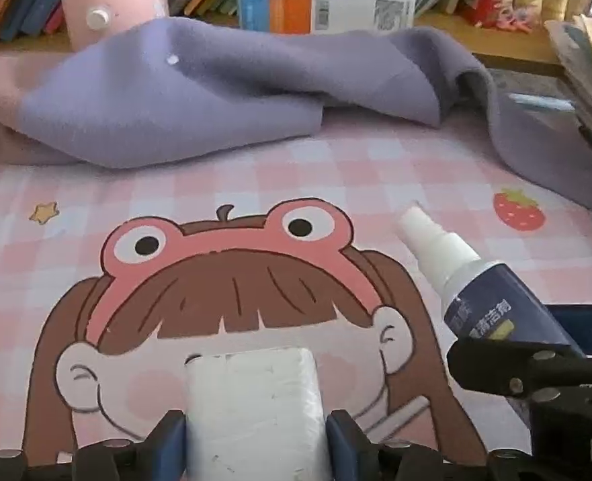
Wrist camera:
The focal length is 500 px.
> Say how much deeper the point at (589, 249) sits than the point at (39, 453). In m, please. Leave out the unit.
0.104
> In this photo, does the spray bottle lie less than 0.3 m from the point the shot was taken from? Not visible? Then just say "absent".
yep
